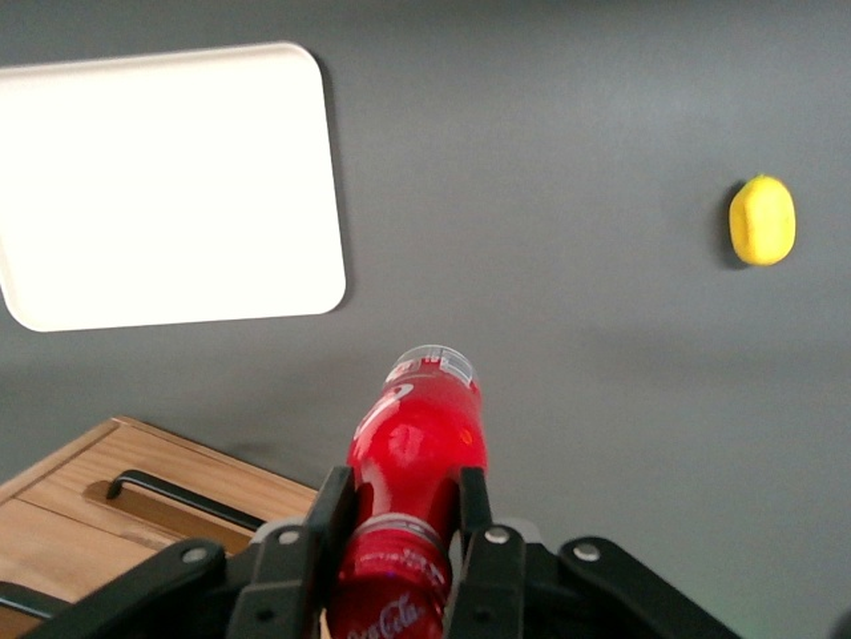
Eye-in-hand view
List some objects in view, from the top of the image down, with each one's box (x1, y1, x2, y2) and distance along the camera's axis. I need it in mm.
1. white tray: [0, 43, 346, 331]; 530 mm
2. yellow lemon: [730, 174, 795, 266]; 484 mm
3. wooden drawer box: [0, 418, 315, 602]; 425 mm

